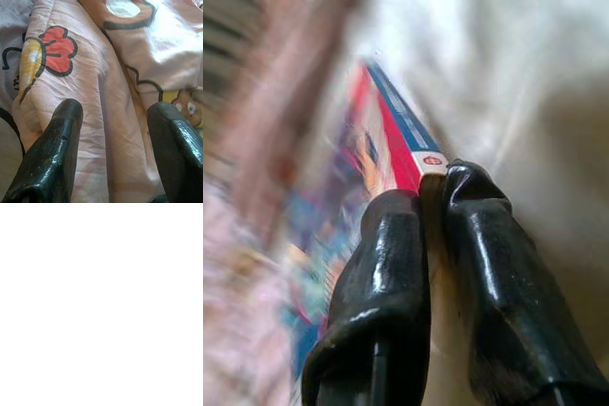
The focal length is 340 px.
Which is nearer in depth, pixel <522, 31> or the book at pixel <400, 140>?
book at pixel <400, 140>
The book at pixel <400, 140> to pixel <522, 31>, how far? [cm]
9
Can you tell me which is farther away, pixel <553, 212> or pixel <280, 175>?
pixel <280, 175>
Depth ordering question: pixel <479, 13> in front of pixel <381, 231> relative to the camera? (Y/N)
N
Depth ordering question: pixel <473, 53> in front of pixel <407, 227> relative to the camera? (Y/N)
N
